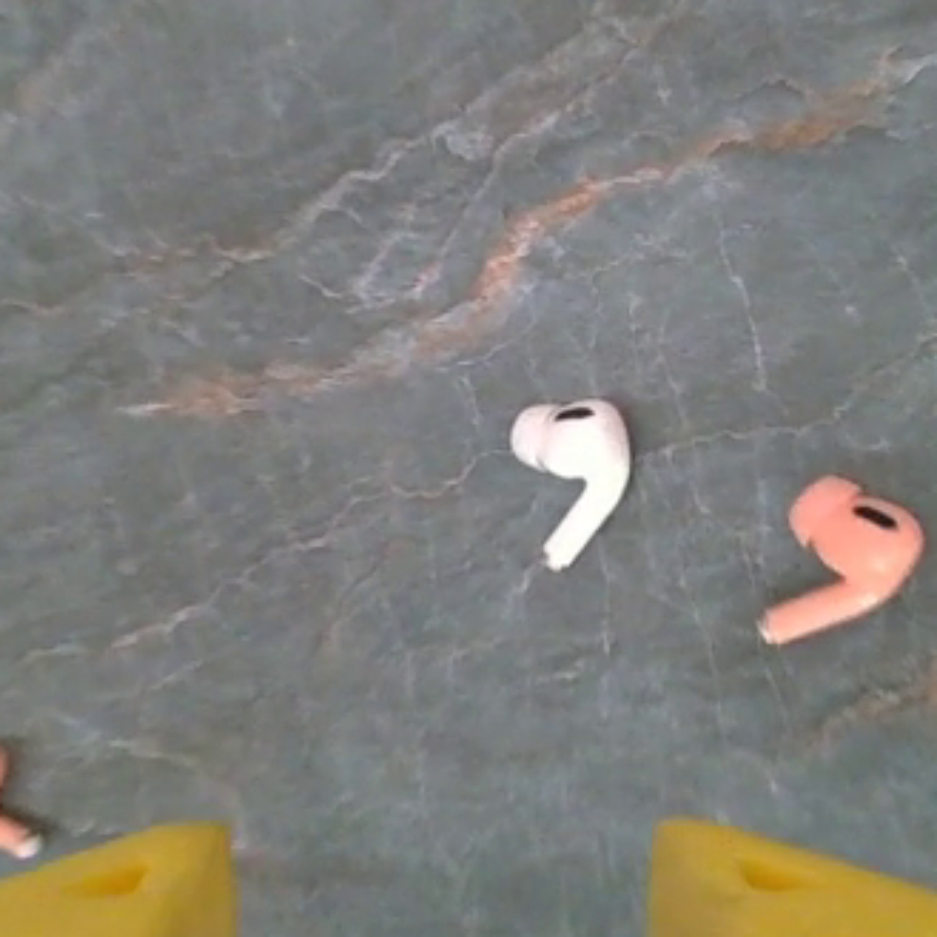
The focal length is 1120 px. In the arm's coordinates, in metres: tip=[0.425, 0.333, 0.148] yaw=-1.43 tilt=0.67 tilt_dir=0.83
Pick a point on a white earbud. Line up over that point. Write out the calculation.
White earbud: at (571, 462)
Where the gripper would land: (739, 673)
Offset right in the image: about -0.029 m
Offset up in the image: about 0.038 m
Image right, in the arm's axes = (cos(yaw), sin(yaw)) = (cos(-1.43), sin(-1.43)) = (0.140, -0.990)
Image up, in the arm's axes = (-sin(yaw), cos(yaw)) = (0.990, 0.140)
Move = offset right * image right + offset up * image up = -0.029 * (0.140, -0.990) + 0.038 * (0.990, 0.140) = (0.034, 0.034) m
Target = tip + move = (0.425, 0.333) + (0.034, 0.034) = (0.459, 0.367) m
Distance to move = sqrt(0.034^2 + 0.034^2) = 0.048 m
Lined up before the move (within 0.02 m)? 0.048 >= 0.02, so no
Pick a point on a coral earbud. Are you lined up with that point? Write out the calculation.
Coral earbud: at (835, 551)
Where the gripper would land: (739, 673)
Offset right in the image: about 0.018 m
Offset up in the image: about 0.023 m
Image right, in the arm's axes = (cos(yaw), sin(yaw)) = (cos(-1.43), sin(-1.43)) = (0.140, -0.990)
Image up, in the arm's axes = (-sin(yaw), cos(yaw)) = (0.990, 0.140)
Move = offset right * image right + offset up * image up = 0.018 * (0.140, -0.990) + 0.023 * (0.990, 0.140) = (0.025, -0.015) m
Target = tip + move = (0.425, 0.333) + (0.025, -0.015) = (0.450, 0.318) m
Distance to move = sqrt(0.025^2 + (-0.015)^2) = 0.029 m
Lined up (within 0.02 m)? 0.029 >= 0.02, so no
